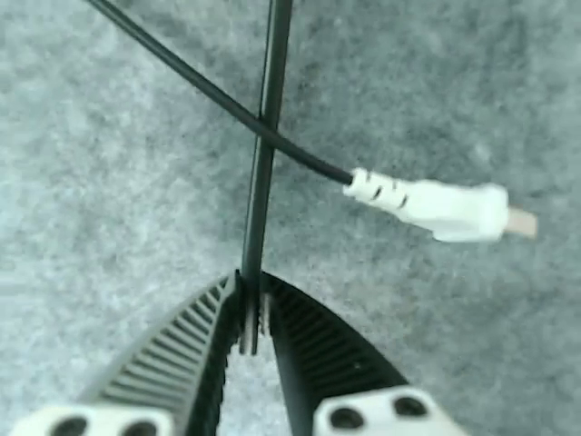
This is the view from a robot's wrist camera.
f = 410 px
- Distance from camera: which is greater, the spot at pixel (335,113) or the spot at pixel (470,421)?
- the spot at pixel (470,421)
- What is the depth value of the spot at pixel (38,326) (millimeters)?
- 162 mm
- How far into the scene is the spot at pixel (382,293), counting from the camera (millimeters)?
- 148 mm
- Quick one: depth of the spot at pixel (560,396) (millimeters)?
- 159 mm
